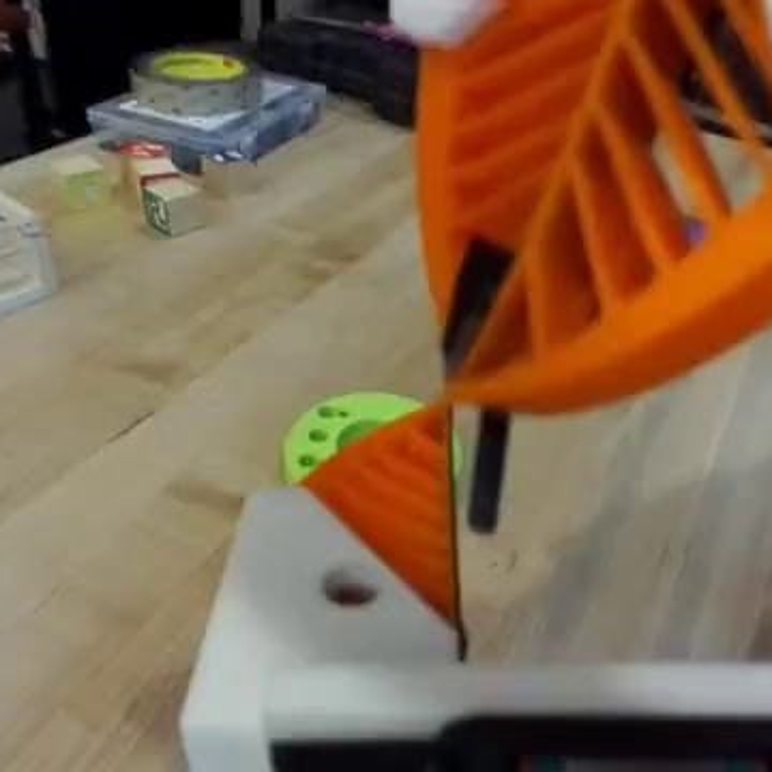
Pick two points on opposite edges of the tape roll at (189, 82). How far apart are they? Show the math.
True span ≈ 10.8 cm
Opposite edges: (131, 81), (260, 81)
Span in the image = 260 - 131 = 129 px
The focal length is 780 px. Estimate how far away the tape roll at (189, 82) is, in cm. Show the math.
Distance = focal length * true span / span in the image = 780 * 10.8 / 129 = 65.3 cm
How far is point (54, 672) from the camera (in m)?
0.30
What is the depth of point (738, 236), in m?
0.10
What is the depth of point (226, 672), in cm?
9.6
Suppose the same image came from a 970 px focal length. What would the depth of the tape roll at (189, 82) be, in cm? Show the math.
Distance = focal length * true span / span in the image = 970 * 10.8 / 129 = 81.2 cm
